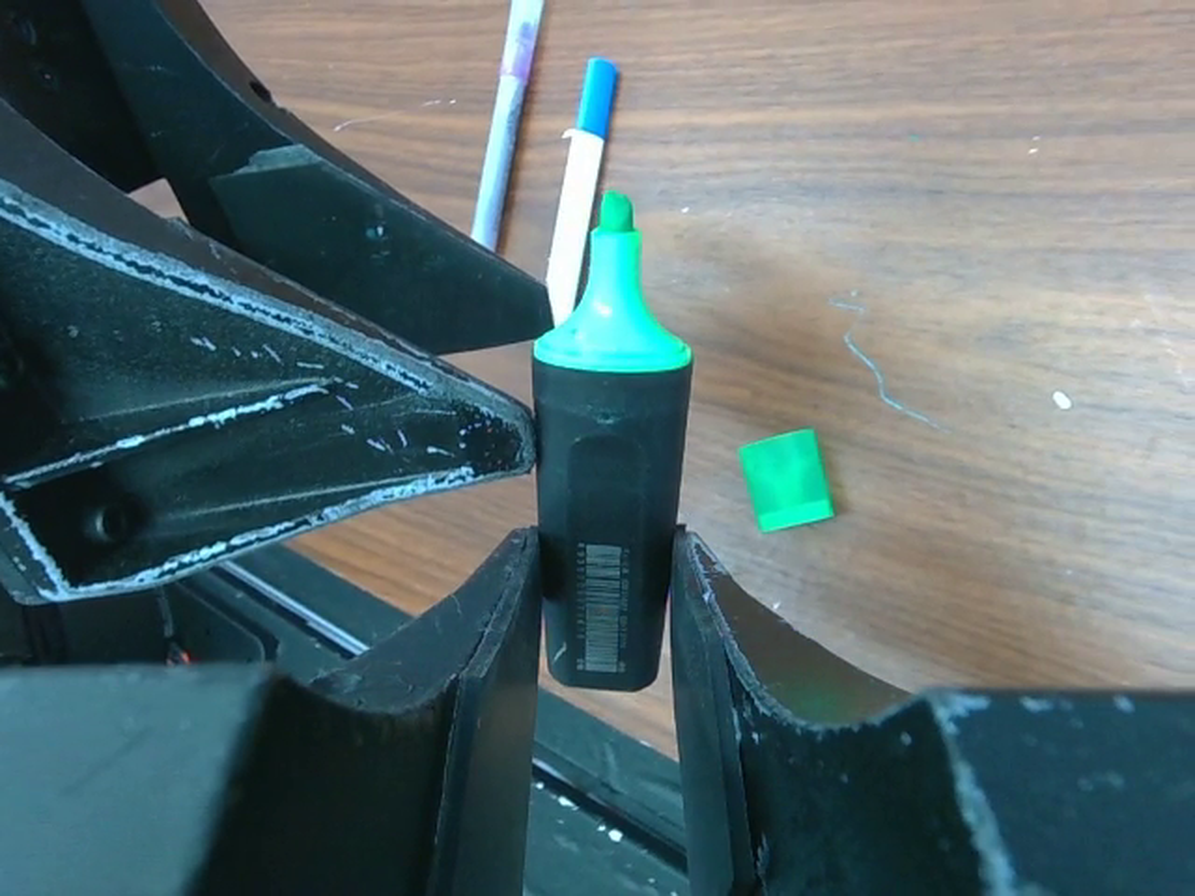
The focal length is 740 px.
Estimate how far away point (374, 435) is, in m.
0.124
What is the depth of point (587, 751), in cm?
29.7
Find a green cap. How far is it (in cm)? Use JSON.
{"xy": [781, 465], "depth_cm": 24.6}
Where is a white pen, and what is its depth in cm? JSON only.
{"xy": [516, 55], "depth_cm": 31.3}
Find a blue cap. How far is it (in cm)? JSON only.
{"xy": [600, 84], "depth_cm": 29.3}
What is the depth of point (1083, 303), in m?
0.216
